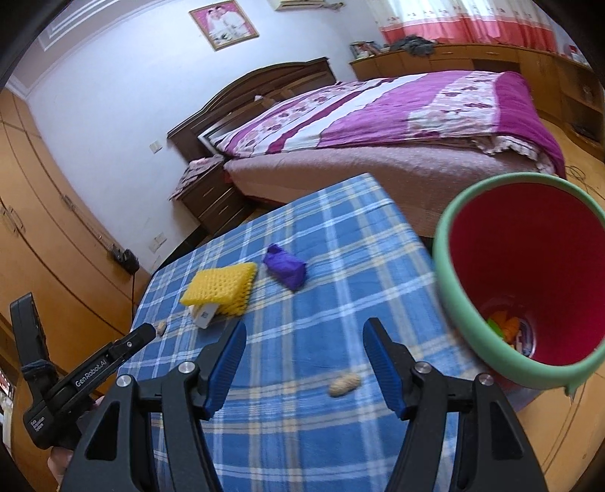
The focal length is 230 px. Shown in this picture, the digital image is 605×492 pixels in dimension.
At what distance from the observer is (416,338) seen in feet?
0.565

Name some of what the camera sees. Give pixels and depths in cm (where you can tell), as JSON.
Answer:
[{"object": "yellow net", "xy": [221, 286]}, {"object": "peanut", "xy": [344, 384], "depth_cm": 16.8}, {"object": "red bin", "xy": [448, 273], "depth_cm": 16.4}]

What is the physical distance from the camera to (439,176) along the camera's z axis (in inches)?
20.31

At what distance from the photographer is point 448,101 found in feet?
1.995

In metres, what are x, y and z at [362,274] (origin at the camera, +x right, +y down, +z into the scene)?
(0.064, 0.013, 0.246)

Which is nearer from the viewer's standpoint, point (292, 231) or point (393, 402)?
point (393, 402)

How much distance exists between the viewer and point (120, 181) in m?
1.387

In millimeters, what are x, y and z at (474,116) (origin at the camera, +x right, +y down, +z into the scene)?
(461, -396, 402)

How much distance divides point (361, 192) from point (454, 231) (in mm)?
183

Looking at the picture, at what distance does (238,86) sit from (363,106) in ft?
4.558

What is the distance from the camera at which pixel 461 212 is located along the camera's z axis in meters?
0.211

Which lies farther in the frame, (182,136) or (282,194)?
(182,136)

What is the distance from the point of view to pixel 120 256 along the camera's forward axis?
4.128ft

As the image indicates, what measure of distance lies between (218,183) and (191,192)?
229 mm

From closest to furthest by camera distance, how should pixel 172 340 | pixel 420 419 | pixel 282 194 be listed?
pixel 420 419 → pixel 172 340 → pixel 282 194

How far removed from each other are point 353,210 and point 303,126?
1.154 meters

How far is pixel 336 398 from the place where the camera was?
168mm

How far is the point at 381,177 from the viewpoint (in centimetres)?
67.7
